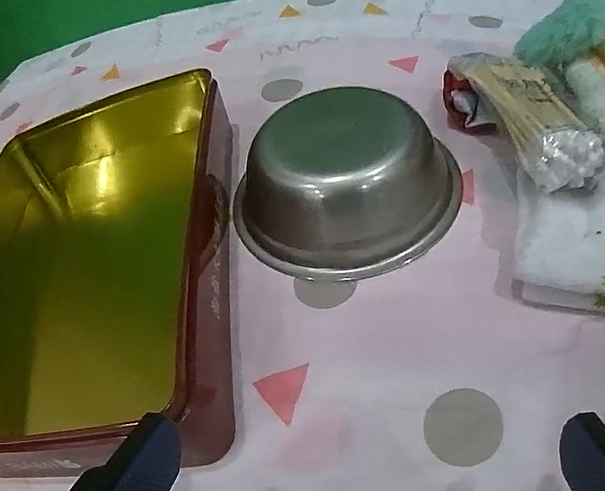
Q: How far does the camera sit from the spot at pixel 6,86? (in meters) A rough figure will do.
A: 0.53 m
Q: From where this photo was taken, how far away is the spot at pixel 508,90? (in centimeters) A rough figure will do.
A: 22 cm
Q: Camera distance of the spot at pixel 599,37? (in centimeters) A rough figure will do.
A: 22 cm
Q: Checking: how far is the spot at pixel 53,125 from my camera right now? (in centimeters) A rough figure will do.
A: 31 cm
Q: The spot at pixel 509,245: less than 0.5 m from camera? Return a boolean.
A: True
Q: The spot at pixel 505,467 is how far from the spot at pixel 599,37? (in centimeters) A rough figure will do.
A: 25 cm
